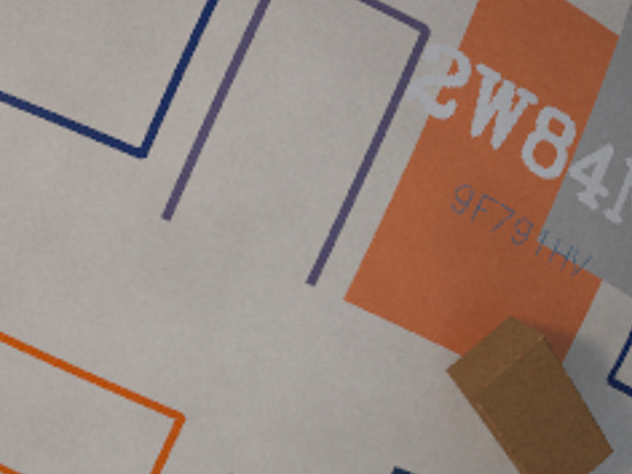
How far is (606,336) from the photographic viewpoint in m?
0.264

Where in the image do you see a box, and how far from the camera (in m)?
(531, 408), 0.229 m

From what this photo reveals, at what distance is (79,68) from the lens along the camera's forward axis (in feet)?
0.740

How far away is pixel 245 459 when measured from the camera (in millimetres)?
249

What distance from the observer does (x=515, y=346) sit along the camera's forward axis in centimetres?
23.3

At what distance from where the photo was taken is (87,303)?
235mm

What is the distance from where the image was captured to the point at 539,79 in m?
0.248

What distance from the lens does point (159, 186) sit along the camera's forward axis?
0.234 meters

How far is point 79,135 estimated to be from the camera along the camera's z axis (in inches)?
8.98
